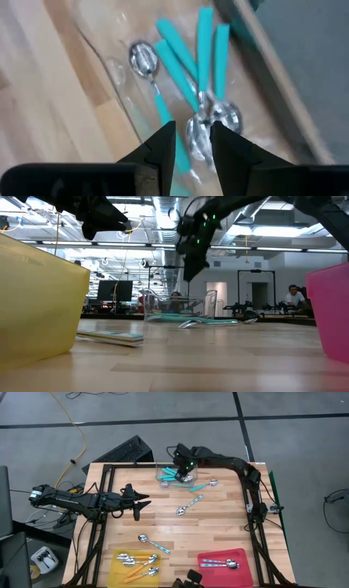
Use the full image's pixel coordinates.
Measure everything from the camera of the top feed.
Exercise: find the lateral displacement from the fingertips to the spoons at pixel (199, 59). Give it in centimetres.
Probably 1.8 centimetres to the right.
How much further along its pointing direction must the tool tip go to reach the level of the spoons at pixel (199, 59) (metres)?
Close to 0.136 metres.
